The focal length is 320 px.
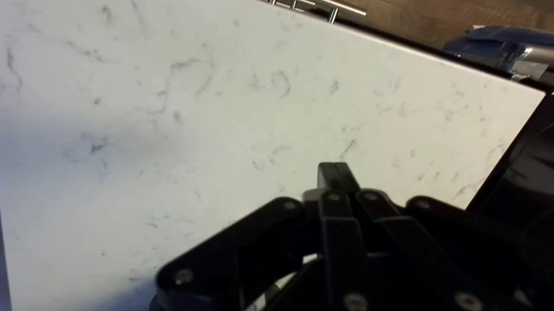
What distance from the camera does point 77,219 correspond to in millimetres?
304

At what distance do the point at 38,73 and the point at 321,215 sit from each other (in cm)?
24.6

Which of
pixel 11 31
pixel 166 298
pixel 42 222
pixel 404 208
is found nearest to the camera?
pixel 166 298

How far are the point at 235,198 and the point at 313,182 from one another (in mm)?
82

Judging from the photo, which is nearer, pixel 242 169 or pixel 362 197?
pixel 362 197

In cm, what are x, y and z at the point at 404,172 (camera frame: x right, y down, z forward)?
(13.7, 1.8, 34.5)

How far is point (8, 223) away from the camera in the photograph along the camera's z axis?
294mm

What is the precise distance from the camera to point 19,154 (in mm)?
265

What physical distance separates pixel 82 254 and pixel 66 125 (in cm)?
14.5

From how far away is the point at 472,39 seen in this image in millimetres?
666

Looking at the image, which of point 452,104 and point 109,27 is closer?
point 109,27

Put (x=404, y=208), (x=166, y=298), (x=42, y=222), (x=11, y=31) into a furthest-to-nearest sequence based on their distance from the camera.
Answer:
1. (x=42, y=222)
2. (x=11, y=31)
3. (x=404, y=208)
4. (x=166, y=298)

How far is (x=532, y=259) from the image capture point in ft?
0.30

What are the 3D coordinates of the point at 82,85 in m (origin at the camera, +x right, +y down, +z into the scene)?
(-0.152, -0.055, 0.246)

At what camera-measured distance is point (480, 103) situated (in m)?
0.32

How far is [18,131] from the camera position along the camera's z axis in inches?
10.04

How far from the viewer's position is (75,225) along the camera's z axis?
30.7 centimetres

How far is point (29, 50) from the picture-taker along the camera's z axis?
0.23 metres

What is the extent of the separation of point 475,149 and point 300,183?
196mm

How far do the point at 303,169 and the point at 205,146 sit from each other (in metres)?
0.10

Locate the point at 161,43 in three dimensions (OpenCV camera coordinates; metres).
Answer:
(-0.089, -0.086, 0.241)

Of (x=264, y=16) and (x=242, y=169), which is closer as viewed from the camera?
(x=264, y=16)

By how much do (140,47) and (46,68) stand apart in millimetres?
71
